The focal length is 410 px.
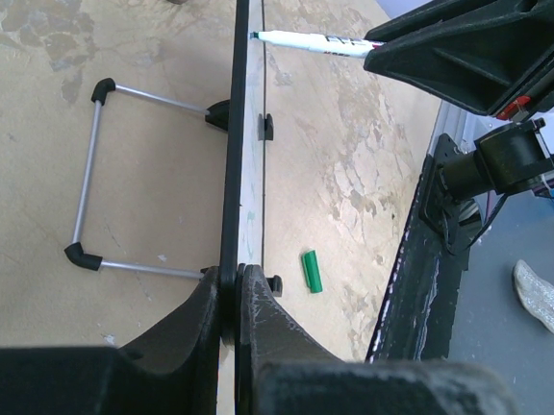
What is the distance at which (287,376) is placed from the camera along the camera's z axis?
34 millimetres

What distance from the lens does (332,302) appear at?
1.382 ft

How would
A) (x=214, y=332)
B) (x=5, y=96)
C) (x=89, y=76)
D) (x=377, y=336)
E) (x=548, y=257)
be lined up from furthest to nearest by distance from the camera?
(x=548, y=257)
(x=377, y=336)
(x=89, y=76)
(x=5, y=96)
(x=214, y=332)

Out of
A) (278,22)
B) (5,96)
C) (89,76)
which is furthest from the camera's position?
(278,22)

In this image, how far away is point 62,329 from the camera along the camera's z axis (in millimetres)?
261

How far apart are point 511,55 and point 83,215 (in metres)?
0.287

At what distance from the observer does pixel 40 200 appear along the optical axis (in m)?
0.277

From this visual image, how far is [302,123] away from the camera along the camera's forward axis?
1.585 feet

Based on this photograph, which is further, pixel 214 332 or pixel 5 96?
pixel 5 96

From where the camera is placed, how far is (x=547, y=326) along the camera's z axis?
0.677 metres

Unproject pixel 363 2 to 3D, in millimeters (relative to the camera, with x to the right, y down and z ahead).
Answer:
(142, -340, 685)

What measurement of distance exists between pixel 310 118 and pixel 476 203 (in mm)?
316

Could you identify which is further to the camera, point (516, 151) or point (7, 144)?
point (516, 151)

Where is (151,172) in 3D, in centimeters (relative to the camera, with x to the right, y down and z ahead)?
(-10.4, -2.9, 33.9)

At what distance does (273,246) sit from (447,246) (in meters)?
0.296

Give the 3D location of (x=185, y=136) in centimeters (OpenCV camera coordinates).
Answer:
(-8.4, -6.4, 37.1)

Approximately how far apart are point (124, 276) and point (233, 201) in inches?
7.40

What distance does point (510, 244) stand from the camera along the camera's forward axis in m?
0.721

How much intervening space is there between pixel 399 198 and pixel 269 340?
1.661 feet

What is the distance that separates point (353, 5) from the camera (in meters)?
0.662

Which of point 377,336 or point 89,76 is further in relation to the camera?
point 377,336

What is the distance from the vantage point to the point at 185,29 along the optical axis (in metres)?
0.413

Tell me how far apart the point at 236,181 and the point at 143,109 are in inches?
9.52
